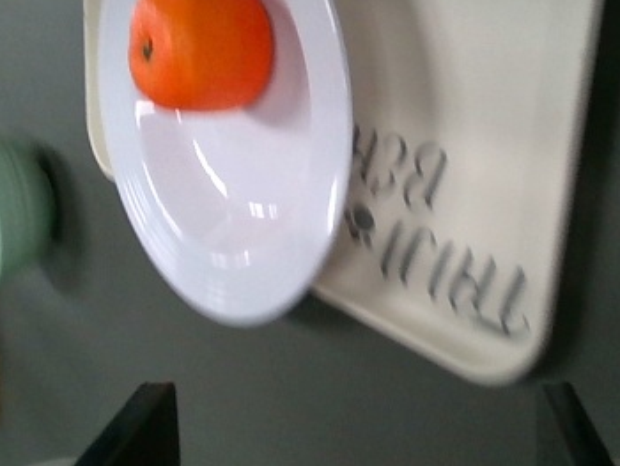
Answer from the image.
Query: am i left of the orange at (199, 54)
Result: no
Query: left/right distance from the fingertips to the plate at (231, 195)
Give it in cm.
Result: I'd say 7.4 cm to the left.
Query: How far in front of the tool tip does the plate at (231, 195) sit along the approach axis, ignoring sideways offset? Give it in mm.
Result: Roughly 223 mm.
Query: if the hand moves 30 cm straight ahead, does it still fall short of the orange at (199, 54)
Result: no
